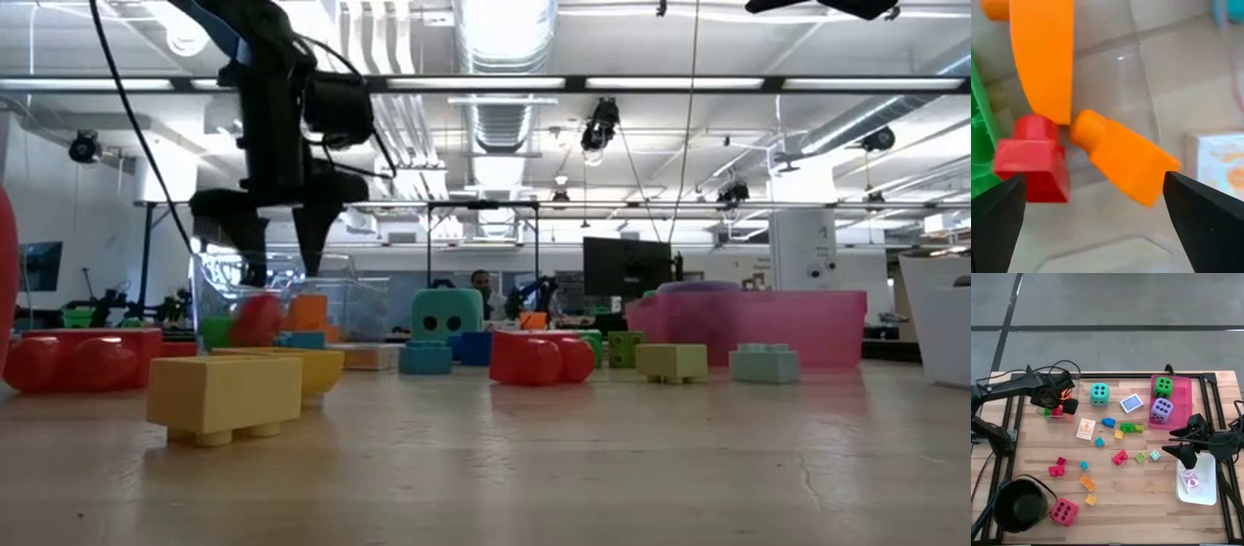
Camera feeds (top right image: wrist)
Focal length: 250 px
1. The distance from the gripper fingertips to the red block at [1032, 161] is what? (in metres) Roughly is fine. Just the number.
0.04
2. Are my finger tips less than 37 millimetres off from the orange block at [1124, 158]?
No.
